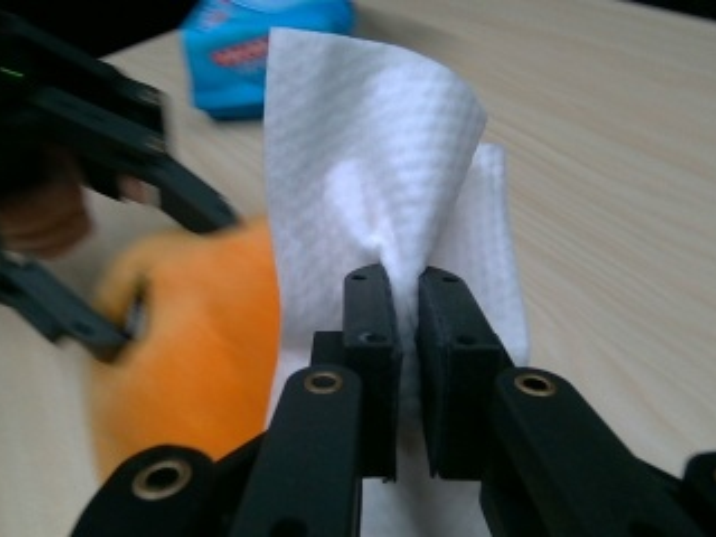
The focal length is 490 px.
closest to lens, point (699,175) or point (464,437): Point (464,437).
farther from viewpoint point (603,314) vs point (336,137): Point (603,314).
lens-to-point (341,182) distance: 12.0cm.
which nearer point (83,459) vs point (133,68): Point (83,459).
